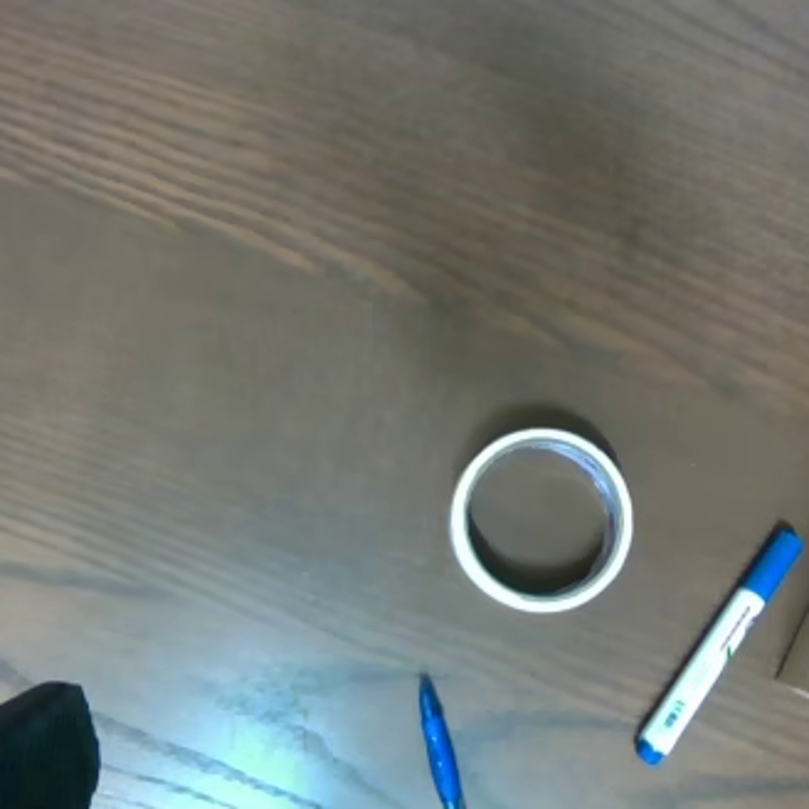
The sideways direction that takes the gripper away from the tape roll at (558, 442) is left.
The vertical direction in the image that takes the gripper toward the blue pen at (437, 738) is down.
